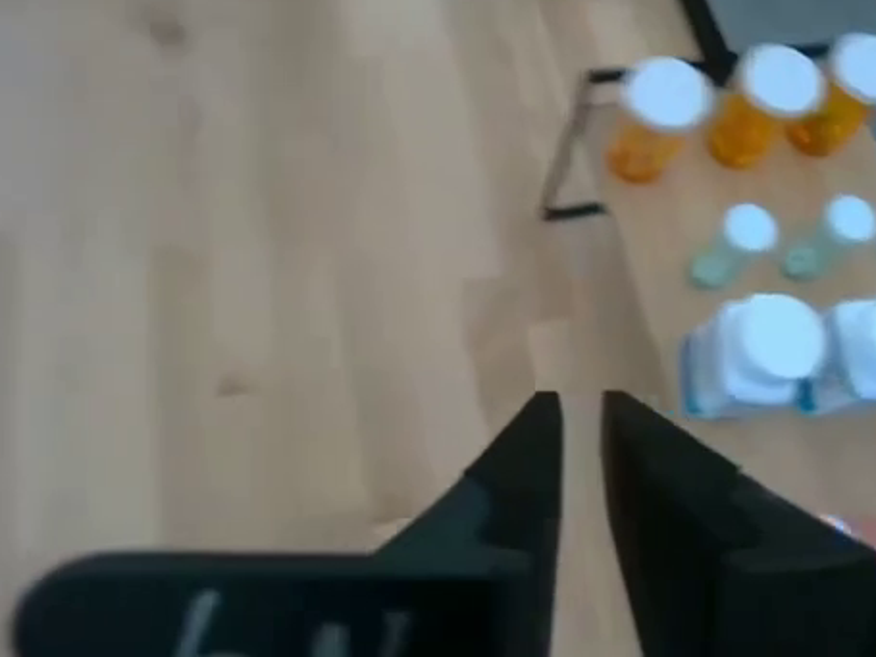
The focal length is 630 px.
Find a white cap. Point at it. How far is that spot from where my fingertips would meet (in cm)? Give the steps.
Where the fingertips would meet: pixel (581, 416), depth ≈ 10.9 cm
White cap: pixel (778, 72), depth ≈ 34.2 cm
Ahead = object depth - fingertip depth = 34.2 - 10.9 = 23.3 cm
Right of the fingertips ≈ 13.1 cm
Down from the fingertips ≈ -14.9 cm
Total distance = √(ahead² + right² + down²) = √(23.3² + 13.1² + (-14.9)²) = 30.6 cm
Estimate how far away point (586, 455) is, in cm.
47.7
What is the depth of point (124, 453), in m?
0.442
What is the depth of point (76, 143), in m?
0.512
